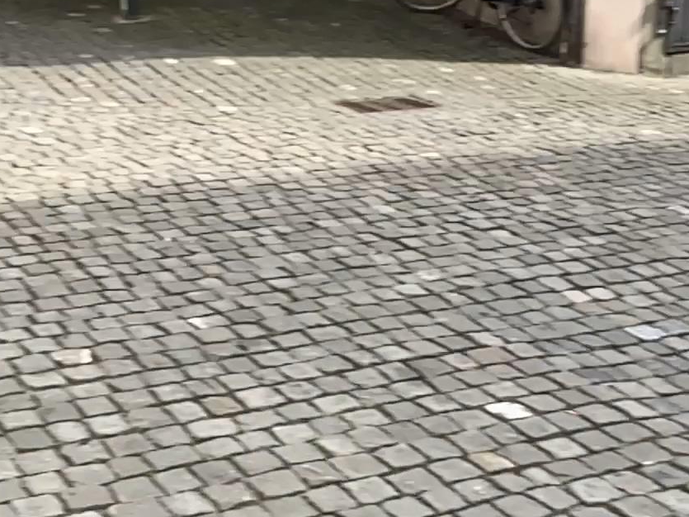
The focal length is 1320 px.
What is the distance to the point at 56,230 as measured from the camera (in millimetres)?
4638

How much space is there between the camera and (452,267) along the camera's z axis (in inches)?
178

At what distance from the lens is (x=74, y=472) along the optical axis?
2.92m

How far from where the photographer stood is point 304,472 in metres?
2.99

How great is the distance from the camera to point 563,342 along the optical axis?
3.90 metres

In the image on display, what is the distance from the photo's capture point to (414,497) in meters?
2.90

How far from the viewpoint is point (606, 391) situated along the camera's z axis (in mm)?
3549

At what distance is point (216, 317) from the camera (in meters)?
3.93
